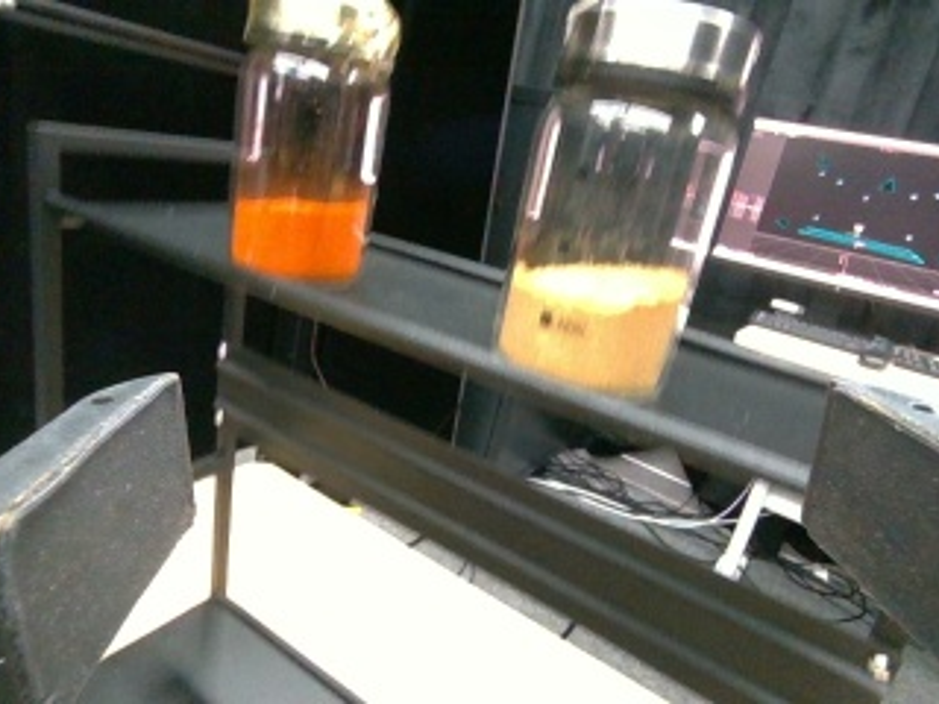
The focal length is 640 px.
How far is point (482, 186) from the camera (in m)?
1.36
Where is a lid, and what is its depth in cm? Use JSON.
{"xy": [693, 39], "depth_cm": 15.9}
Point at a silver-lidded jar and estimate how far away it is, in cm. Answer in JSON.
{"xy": [635, 139], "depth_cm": 16.7}
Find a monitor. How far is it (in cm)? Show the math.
Position in the image: (896, 221)
Edge pixels: (868, 295), (901, 143)
Span in pixels = √((901 − 868)² + (295 − 143)²) = 156 px
Real span ≈ 39.6 cm
Distance = focal length × real span ÷ span in pixels = 640 × 39.6 ÷ 156 = 162.5 cm
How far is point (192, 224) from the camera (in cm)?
30.5
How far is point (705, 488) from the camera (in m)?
2.08
